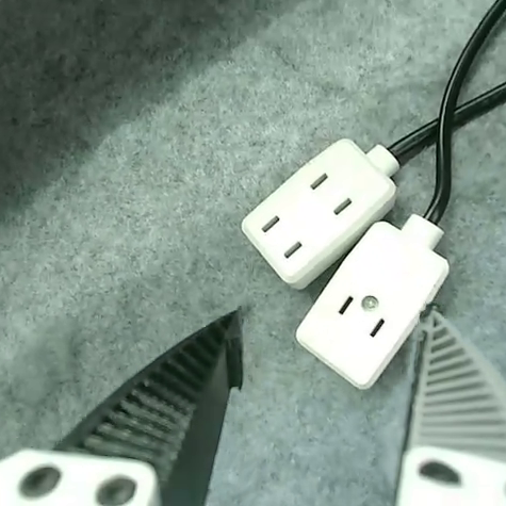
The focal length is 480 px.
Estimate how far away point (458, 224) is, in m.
0.165
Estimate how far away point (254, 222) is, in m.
0.166
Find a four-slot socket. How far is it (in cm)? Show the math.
Location: (320, 211)
Opposite edges: (266, 260), (388, 151)
Span in pixels = sqrt((388 - 266)^2 + (260 - 151)^2) = 164 px
Actual span: about 5.7 cm
Depth = focal length * actual span / span in pixels = 480 * 5.7 / 164 = 16.7 cm
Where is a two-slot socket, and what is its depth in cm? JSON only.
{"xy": [373, 304], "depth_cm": 15.6}
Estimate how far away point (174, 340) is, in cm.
19.7
